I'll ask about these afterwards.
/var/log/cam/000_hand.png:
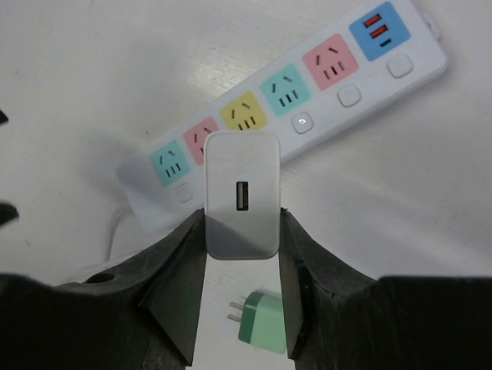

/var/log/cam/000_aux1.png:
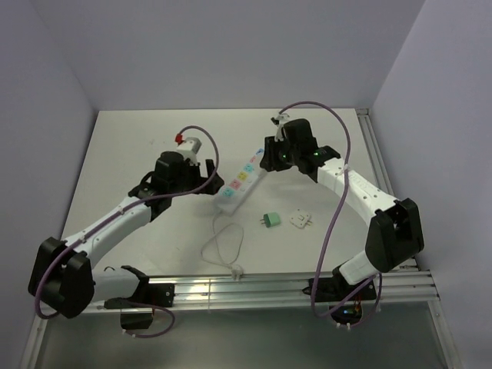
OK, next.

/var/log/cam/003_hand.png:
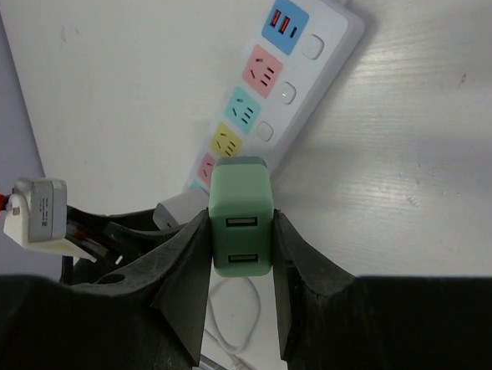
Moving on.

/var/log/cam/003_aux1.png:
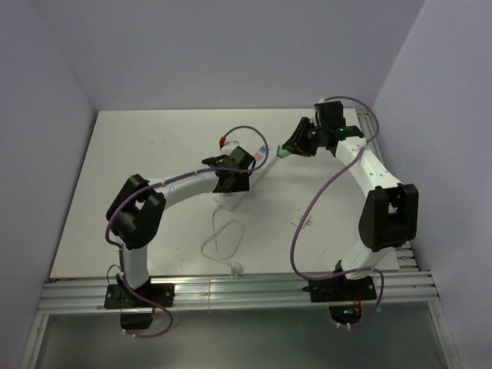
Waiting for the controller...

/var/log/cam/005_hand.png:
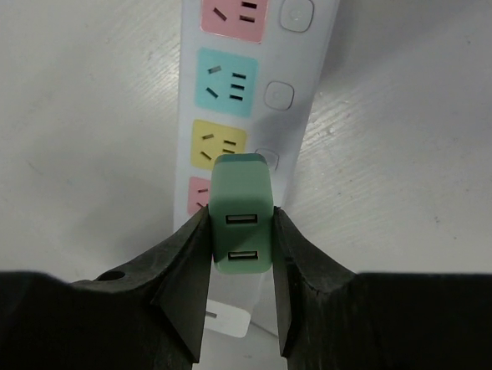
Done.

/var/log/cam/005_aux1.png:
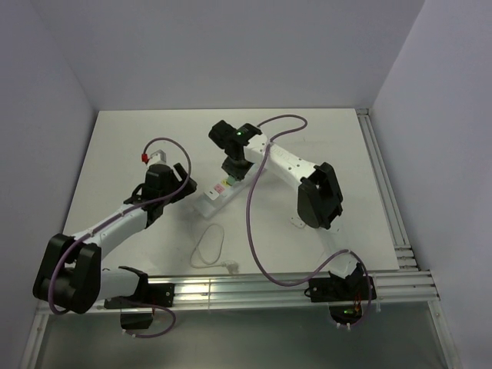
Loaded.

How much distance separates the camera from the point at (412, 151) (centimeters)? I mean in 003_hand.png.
Around 24.9 cm.
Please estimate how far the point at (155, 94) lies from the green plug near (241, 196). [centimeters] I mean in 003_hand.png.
It's about 33.8 cm.
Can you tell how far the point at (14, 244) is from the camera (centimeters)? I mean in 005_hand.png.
It's about 35.9 cm away.
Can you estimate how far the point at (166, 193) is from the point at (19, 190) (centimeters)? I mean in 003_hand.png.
Around 25.3 cm, point to point.
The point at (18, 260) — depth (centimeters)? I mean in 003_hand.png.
74.7 cm.
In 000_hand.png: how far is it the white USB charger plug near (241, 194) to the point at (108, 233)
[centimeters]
It comes to 29.1 cm.
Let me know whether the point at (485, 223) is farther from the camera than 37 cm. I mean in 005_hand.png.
No.
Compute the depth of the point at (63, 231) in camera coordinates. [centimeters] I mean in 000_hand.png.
Its depth is about 39.9 cm.
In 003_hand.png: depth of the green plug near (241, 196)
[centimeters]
Looks like 13.2 cm.
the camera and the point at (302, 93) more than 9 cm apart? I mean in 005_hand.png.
Yes.
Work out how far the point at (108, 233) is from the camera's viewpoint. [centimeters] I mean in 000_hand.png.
Looks like 37.7 cm.
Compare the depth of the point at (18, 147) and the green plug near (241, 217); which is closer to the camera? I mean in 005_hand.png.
The green plug near (241, 217), I think.
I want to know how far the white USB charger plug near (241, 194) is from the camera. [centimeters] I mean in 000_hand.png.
Looks like 13.6 cm.
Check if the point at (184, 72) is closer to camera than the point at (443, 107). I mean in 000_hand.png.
No.
